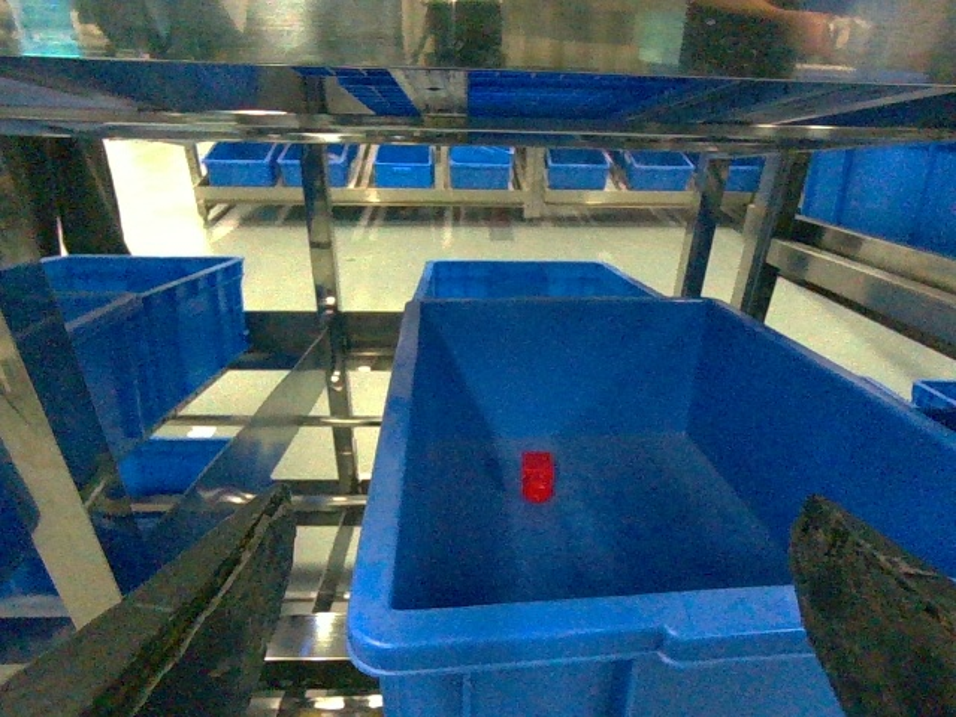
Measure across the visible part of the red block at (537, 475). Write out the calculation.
Physical size ≈ 5.2 cm
Edges: (537, 451), (537, 502)
Size in pixels = 502 - 451 = 51 px
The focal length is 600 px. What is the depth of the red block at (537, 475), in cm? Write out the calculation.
Depth = focal length · physical size / size in pixels = 600 · 5.2 / 51 = 61.2 cm
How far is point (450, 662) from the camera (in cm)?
21.3
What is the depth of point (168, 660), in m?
0.07
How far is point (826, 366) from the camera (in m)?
0.48
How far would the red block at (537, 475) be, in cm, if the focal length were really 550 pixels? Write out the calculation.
Depth = focal length · physical size / size in pixels = 550 · 5.2 / 51 = 56.1 cm
